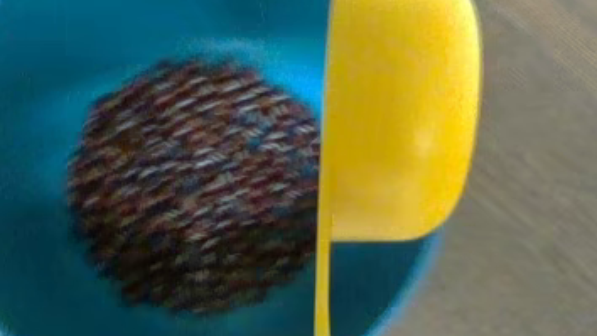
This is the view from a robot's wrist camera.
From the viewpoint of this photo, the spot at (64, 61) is 22 centimetres away.
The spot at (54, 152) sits 23 centimetres from the camera.
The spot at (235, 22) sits 24 centimetres from the camera.
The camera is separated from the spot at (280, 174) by 24 centimetres.
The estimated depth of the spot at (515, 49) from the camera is 32 centimetres.
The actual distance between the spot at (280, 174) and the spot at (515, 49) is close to 17 centimetres.
